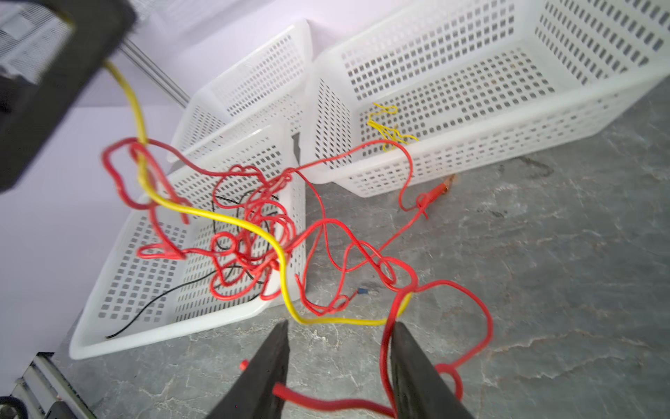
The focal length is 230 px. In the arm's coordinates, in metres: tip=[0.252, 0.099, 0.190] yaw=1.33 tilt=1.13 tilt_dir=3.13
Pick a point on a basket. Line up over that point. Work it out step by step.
Basket: pixel (506, 79)
Going straight down, the gripper lands at: (417, 359)
Gap right in the image ~ 0.182 m
Gap up in the image ~ 0.303 m
Image right, in the arm's axes = (cos(yaw), sin(yaw)) = (cos(1.33), sin(1.33)) = (0.238, 0.971)
Image up, in the arm's axes = (-sin(yaw), cos(yaw)) = (-0.971, 0.238)
Move = gap right * image right + gap up * image up = 0.182 * (0.238, 0.971) + 0.303 * (-0.971, 0.238) = (-0.251, 0.249) m
New position = tip + move = (0.252, 0.099) + (-0.251, 0.249) = (0.001, 0.348) m
Length of the move = sqrt((-0.251)**2 + 0.249**2) = 0.354 m
Lined up before moving (within 0.02 m)? 0.354 >= 0.02, so no
